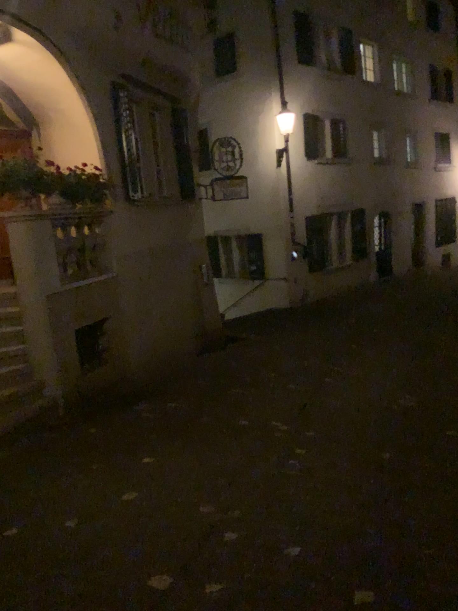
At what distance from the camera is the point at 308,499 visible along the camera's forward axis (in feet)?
11.4

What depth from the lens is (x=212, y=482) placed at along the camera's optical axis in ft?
12.7

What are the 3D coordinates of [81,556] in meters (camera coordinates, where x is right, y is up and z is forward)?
(-0.85, -1.48, 2.91)

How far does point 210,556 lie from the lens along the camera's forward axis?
2.87 metres

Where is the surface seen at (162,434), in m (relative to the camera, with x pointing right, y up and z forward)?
(-0.64, -1.32, 4.92)

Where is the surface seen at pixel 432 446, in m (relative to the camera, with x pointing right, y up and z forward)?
(1.72, -1.25, 4.26)

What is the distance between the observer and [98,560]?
2.86 meters

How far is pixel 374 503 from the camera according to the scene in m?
3.35

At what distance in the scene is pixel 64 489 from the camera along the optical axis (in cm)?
376

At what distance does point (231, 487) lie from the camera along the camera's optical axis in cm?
377

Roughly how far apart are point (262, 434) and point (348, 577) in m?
2.30

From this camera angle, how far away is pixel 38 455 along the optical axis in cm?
439

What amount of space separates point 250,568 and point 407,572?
0.82 meters

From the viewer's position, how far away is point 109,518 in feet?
11.0
